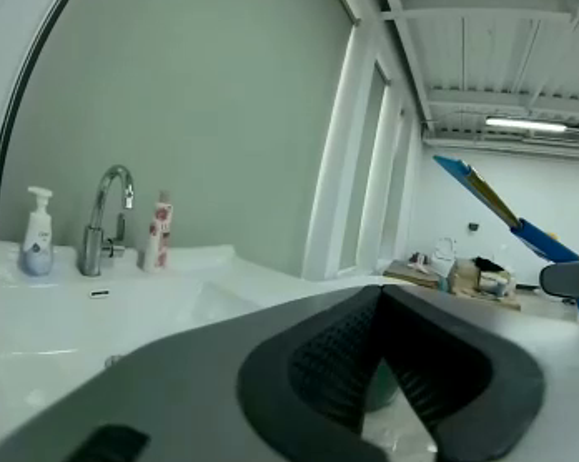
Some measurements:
Estimate depth: the point at (529, 203).
A: 9 feet B: 5 feet
A
How much distance separates the camera from the point at (501, 155)?
A: 5 feet B: 10 feet
B
What distance is the point at (441, 14) from the camera at?
A: 7 feet B: 2 feet C: 12 feet D: 4 feet
D
Estimate the distance between the camera and the point at (326, 203). Round it.
5 feet
distance from the point at (335, 67) to the squeegee at pixel (506, 213)?
A: 6 feet B: 4 feet C: 8 feet
A
Tell me how far into the scene the point at (400, 265) sits, measured from the camera.
A: 26 feet B: 7 feet C: 4 feet D: 14 feet
B
Estimate the distance that separates the point at (529, 203) and the point at (400, 265).
A: 4 feet B: 6 feet C: 9 feet
C
